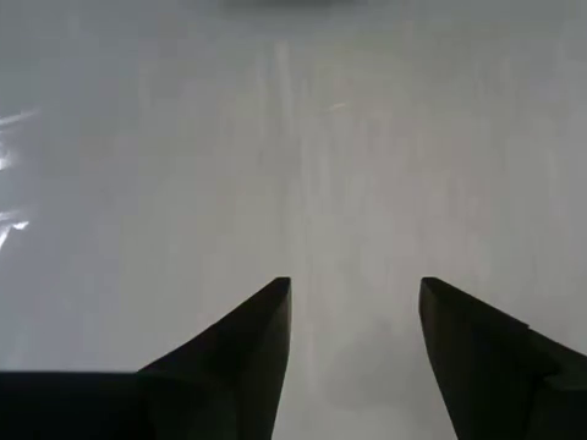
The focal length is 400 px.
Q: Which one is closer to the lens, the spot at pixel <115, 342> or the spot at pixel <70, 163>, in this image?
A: spot at pixel <115, 342>
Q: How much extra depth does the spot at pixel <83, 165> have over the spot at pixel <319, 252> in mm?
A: 72
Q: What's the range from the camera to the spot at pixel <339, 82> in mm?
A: 238
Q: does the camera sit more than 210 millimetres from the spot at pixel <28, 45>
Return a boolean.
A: true
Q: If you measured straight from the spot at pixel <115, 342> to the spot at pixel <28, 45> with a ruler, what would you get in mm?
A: 268
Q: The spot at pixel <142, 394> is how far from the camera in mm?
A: 35
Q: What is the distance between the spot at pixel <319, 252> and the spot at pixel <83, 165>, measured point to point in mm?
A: 185
